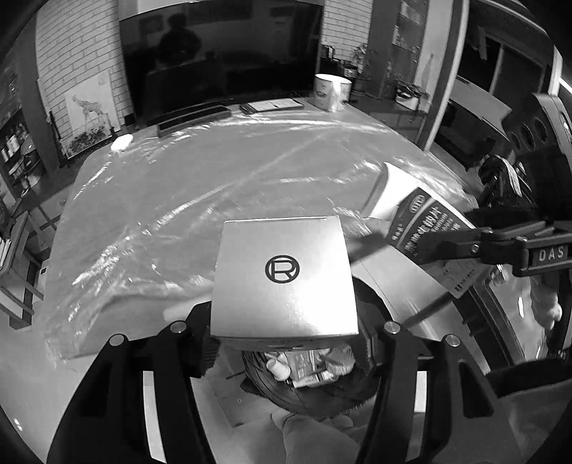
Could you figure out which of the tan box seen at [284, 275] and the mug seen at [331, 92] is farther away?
the mug
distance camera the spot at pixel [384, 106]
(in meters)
1.608 meters
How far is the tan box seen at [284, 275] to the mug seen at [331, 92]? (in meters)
0.493 meters
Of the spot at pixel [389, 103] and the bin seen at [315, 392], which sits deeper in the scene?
the spot at pixel [389, 103]
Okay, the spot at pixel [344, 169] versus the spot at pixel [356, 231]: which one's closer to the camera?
the spot at pixel [356, 231]
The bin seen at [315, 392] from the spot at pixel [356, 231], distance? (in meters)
0.322 meters
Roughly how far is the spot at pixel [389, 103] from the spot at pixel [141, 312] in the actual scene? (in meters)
2.390 meters
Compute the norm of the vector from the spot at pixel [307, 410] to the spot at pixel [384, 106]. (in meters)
2.158 meters
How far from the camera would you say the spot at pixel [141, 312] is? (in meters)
0.161 meters
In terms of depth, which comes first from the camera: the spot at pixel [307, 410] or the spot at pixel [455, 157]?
the spot at pixel [307, 410]
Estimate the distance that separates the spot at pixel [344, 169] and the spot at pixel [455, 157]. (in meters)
3.067 meters
